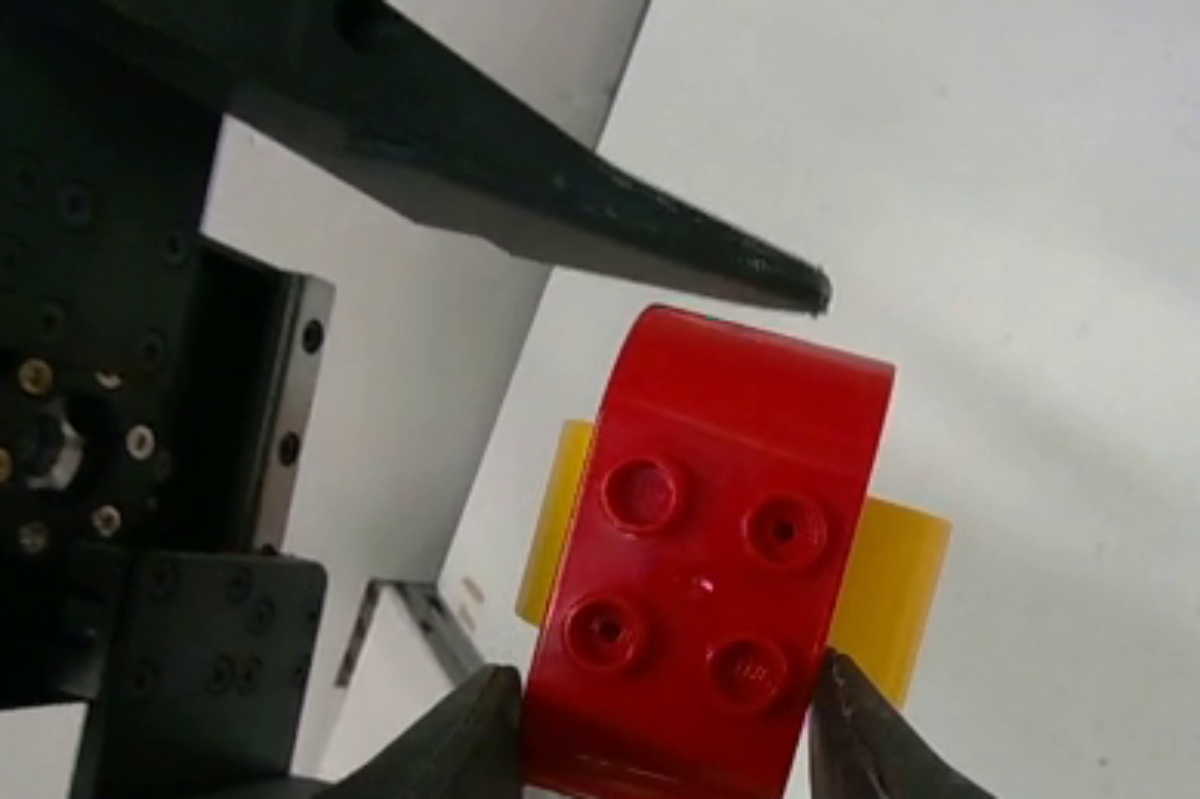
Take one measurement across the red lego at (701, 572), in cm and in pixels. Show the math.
Actual size: about 3.0 cm
Edges: (569, 537), (831, 607)
Size in the image = sqrt((831 - 569)^2 + (607 - 537)^2) = 271 px
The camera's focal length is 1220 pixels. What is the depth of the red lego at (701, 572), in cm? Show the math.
Depth = focal length * actual size / size in the image = 1220 * 3.0 / 271 = 13.5 cm
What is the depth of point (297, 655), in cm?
21.3
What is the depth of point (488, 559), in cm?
76.1
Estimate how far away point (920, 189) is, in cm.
50.7
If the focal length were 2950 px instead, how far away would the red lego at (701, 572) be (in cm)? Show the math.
Depth = focal length * actual size / size in the image = 2950 * 3.0 / 271 = 32.7 cm
